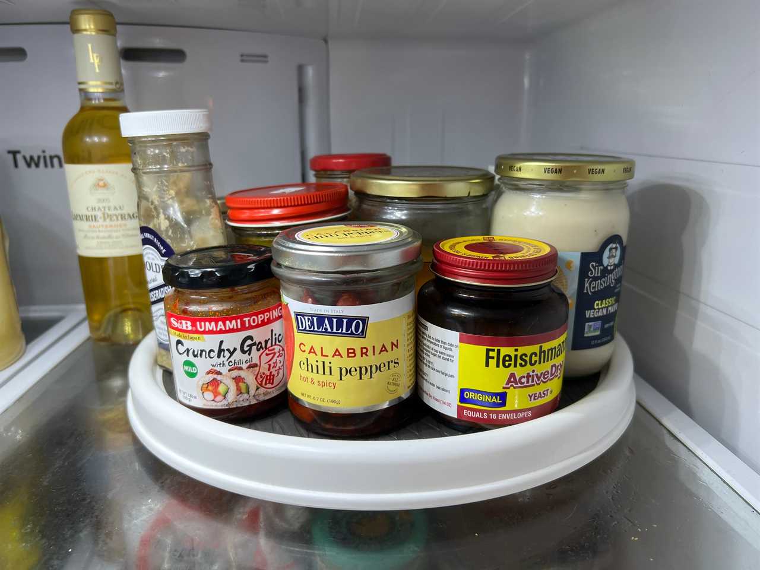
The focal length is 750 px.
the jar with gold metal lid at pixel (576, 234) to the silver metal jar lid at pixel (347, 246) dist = 13 cm
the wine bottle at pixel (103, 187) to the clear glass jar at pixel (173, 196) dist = 9 cm
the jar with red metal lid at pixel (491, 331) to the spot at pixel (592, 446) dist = 8 cm
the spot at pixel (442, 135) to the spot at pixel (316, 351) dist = 35 cm
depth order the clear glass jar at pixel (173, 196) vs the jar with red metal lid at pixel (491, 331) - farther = the clear glass jar
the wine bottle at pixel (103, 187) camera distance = 50 cm
